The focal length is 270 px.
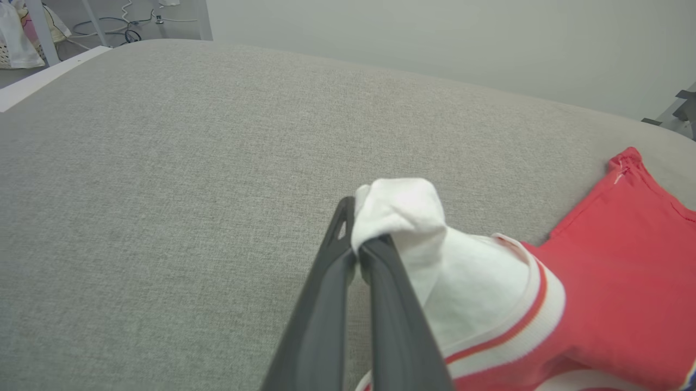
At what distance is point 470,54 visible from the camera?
0.595 meters

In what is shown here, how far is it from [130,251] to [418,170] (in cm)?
22.0

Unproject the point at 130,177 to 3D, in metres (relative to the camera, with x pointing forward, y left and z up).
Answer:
(0.192, 0.160, 0.006)

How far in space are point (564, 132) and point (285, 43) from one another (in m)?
0.572

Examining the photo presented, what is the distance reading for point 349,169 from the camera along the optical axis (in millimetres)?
227

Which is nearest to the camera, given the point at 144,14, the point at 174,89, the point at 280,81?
the point at 174,89

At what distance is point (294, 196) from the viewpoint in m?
0.202

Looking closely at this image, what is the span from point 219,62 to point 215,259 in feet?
0.904

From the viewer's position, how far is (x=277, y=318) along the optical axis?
15.1 cm

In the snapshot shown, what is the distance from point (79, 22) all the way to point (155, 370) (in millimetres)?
1795

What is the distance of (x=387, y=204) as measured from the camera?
8.6 cm

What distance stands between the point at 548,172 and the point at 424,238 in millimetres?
254

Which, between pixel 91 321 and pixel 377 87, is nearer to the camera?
pixel 91 321

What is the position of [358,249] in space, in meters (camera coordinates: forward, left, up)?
(0.078, -0.003, -0.019)

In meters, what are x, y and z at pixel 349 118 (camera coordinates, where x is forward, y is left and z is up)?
(0.276, -0.002, 0.072)

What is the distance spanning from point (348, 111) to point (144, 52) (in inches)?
11.30

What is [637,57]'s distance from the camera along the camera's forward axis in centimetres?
56.2

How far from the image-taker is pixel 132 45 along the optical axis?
357 millimetres

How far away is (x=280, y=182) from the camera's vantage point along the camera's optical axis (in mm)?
208

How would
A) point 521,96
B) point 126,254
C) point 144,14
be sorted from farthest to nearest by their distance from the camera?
point 144,14 → point 521,96 → point 126,254

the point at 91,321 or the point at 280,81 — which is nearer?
the point at 91,321

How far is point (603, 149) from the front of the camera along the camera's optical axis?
32.7 centimetres
